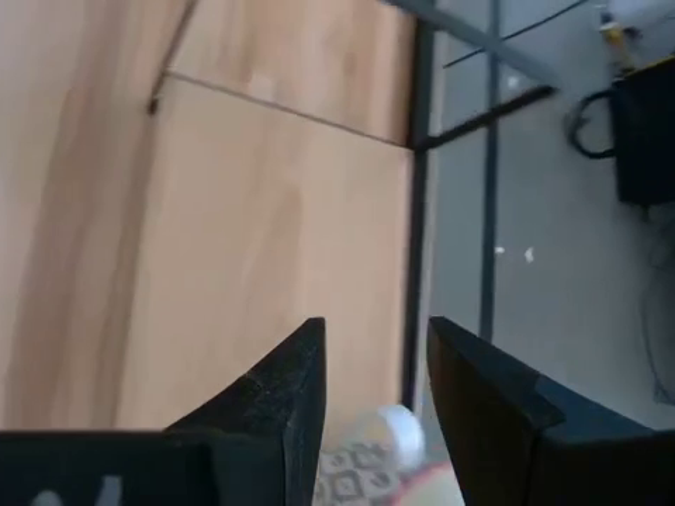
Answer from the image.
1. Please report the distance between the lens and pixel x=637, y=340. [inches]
About 85.4 inches
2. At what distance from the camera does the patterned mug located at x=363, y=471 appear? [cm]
About 24.7 centimetres
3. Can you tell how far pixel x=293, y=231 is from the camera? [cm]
About 32.2 centimetres
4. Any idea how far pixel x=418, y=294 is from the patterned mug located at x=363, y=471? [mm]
About 179 millimetres
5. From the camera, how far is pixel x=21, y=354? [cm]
About 27.0 centimetres
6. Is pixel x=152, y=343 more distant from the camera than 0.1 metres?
Yes
